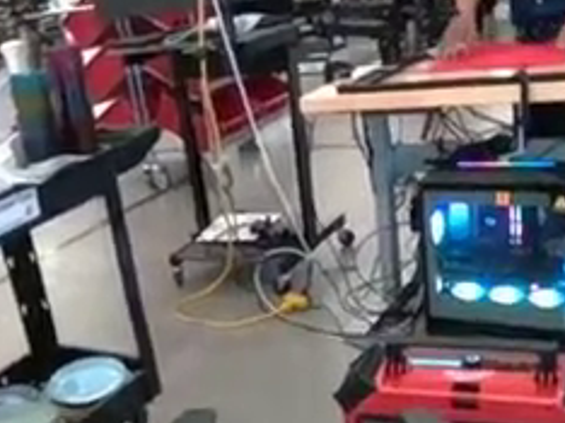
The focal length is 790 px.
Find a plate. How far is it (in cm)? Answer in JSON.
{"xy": [90, 375], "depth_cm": 214.4}
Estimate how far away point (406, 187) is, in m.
2.829
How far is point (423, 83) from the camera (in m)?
2.231
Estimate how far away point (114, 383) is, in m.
2.100
